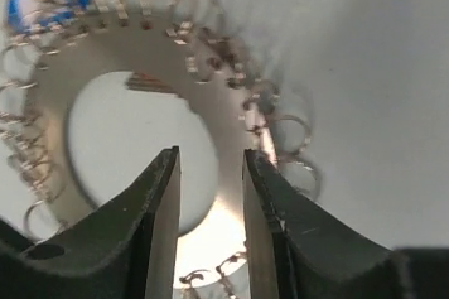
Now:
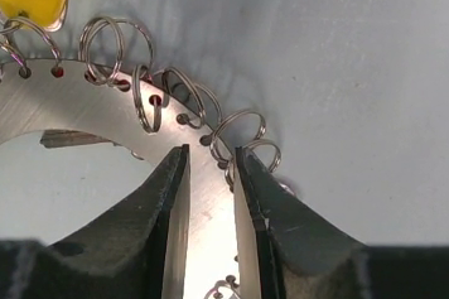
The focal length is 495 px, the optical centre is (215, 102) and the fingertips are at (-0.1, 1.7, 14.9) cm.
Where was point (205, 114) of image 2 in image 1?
[251, 83]
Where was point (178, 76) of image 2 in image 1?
[236, 47]
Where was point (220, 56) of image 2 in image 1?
[274, 38]
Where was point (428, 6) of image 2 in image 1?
out of view
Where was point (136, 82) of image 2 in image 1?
[201, 44]
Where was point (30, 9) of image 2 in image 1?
out of view
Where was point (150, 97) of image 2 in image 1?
[209, 59]
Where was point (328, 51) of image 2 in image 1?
[367, 50]
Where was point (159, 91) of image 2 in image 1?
[217, 55]
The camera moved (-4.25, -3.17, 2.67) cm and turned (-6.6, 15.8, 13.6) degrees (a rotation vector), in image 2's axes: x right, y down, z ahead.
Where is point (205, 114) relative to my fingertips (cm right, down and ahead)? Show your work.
Same point in image 1: (251, 83)
Lens distortion: small
With the camera's turn undone = (251, 83) rotated by (6.6, -15.8, -13.6) degrees = (101, 33)
Parallax in x = 101 - 205 = -104 px
Pixels from centre = 101 - 215 = -114 px
Depth = (focal length × move right - pixels from centre × move ahead) / parallax = (495 × (-4.25) - (-114) × 2.67) / (-104) = (-2103.75 - (-304.38)) / (-104) = -1799.37 / (-104) = 17.3 cm
Right of the camera = (x - centre x) × depth / focal length = (205 - 215) × 17.3 / 495 = -0.3 cm
Down from the camera = (y - centre y) × depth / focal length = (114 - 102) × 17.3 / 495 = 0.4 cm
Offset = (right, down, depth) - fingertips = (-0.3, 0.4, 17.3) - (-0.1, 1.7, 14.9) = (-0.2, -1.3, 2.4) cm
If I closed now, would that point be between the fingertips? no
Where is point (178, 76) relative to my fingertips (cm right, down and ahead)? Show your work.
Same point in image 1: (236, 47)
Lens distortion: small
With the camera's turn undone = (236, 47) rotated by (6.6, -15.8, -13.6) degrees = (76, -1)
Parallax in x = 76 - 178 = -102 px
Pixels from centre = 76 - 215 = -139 px
Depth = (focal length × move right - pixels from centre × move ahead) / parallax = (495 × (-4.25) - (-139) × 2.67) / (-102) = (-2103.75 - (-371.13)) / (-102) = -1732.62 / (-102) = 17.0 cm
Right of the camera = (x - centre x) × depth / focal length = (178 - 215) × 17.0 / 495 = -1.3 cm
Down from the camera = (y - centre y) × depth / focal length = (76 - 102) × 17.0 / 495 = -0.9 cm
Offset = (right, down, depth) - fingertips = (-1.3, -0.9, 17.0) - (-0.1, 1.7, 14.9) = (-1.2, -2.6, 2.1) cm
If I closed now, would that point be between the fingertips? no
